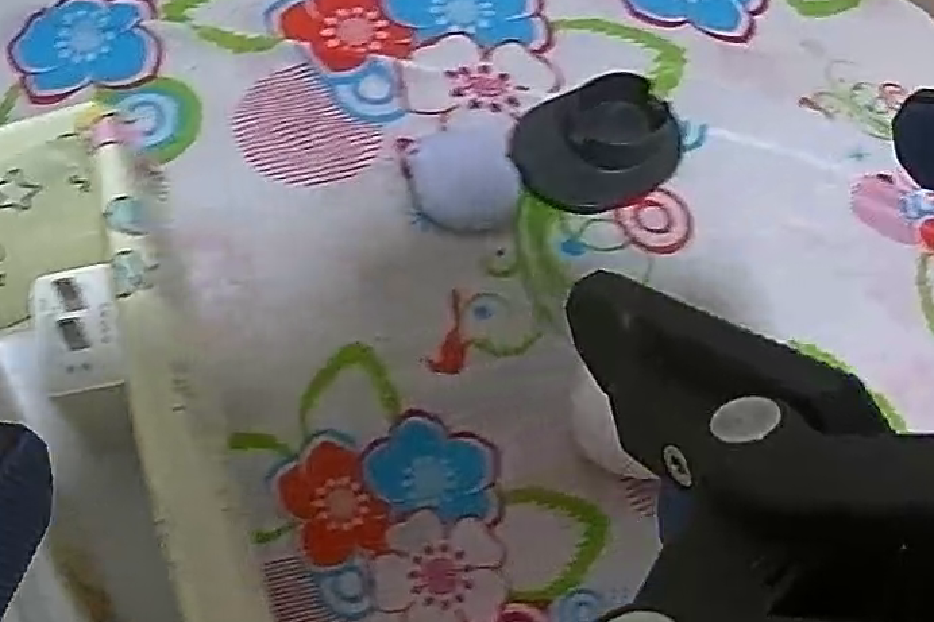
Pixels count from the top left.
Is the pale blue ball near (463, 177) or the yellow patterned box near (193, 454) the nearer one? The yellow patterned box
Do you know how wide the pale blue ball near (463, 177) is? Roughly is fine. Approximately 4 centimetres
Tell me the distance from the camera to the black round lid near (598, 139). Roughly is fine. Approximately 30 centimetres
